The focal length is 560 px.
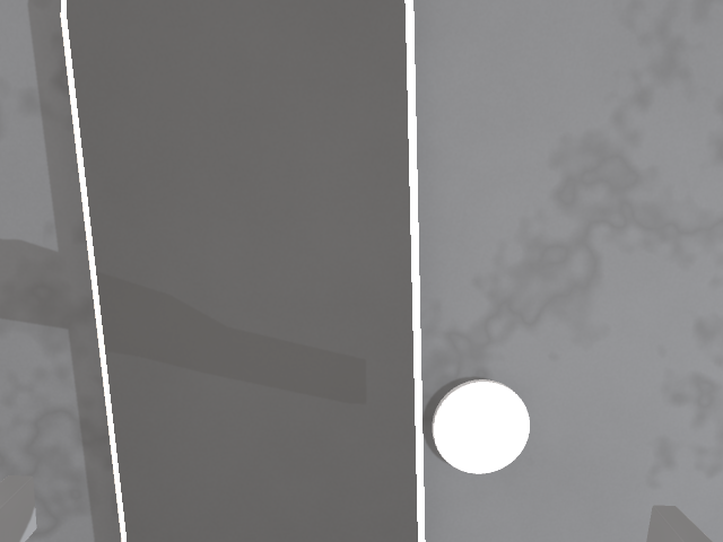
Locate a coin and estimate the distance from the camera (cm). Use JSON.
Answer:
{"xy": [480, 426], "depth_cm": 14.5}

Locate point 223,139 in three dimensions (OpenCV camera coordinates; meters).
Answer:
(-0.031, -0.029, 0.125)

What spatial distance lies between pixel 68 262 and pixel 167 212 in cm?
3.1

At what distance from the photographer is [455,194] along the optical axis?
137 mm

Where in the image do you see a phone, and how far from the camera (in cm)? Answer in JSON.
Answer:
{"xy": [254, 263], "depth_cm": 12.9}

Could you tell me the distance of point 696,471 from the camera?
15.1 cm

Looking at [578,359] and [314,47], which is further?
[578,359]

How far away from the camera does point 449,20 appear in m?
0.13

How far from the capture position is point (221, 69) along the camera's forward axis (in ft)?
0.40

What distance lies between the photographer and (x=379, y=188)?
0.13 metres

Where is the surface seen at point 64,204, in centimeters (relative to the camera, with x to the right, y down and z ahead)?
(-7.1, -1.6, 13.4)

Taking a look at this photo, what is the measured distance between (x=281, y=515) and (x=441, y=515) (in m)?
0.04

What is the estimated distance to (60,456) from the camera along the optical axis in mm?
144

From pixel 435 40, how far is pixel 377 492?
110mm

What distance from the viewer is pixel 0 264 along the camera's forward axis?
13.5 cm

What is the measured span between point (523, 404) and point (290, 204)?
0.08 meters

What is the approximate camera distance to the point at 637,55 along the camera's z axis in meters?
0.13
